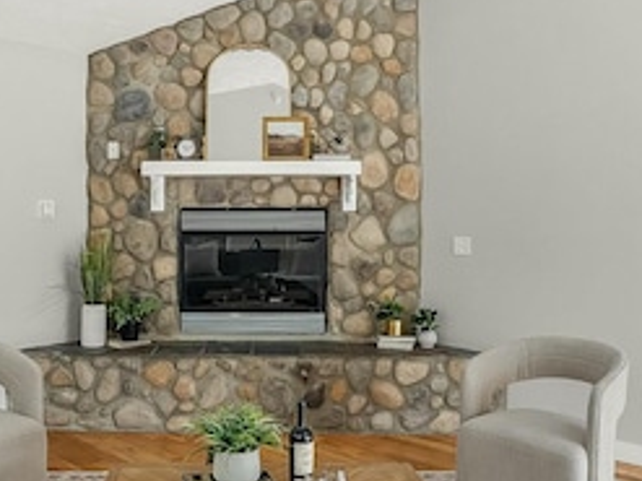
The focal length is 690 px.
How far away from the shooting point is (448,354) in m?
4.27

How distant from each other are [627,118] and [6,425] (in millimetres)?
3422

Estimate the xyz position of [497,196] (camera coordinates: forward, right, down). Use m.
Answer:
(4.29, 1.04, -0.27)

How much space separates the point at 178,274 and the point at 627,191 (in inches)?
108

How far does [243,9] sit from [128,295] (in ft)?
6.79

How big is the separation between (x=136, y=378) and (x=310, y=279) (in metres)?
1.31

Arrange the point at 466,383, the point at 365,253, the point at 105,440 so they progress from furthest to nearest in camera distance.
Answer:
the point at 365,253 → the point at 105,440 → the point at 466,383

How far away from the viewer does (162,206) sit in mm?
4506

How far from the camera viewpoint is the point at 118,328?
4.32 metres

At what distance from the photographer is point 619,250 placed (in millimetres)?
3881

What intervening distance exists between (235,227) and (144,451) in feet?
5.15

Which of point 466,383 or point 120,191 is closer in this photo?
point 466,383

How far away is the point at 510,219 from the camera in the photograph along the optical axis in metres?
4.25

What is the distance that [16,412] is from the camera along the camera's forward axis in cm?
289

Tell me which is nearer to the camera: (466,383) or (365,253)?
(466,383)

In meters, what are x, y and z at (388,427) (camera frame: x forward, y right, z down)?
(4.22, 0.38, 1.12)

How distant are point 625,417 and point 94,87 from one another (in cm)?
375

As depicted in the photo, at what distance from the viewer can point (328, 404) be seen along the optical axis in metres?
4.24

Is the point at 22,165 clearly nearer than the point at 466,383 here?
No

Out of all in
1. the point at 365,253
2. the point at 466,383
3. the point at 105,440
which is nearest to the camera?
the point at 466,383

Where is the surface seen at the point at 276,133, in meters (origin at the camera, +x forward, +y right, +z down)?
(4.59, -0.32, -0.72)

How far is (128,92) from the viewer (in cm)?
450

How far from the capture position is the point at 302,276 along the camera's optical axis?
4.66 metres
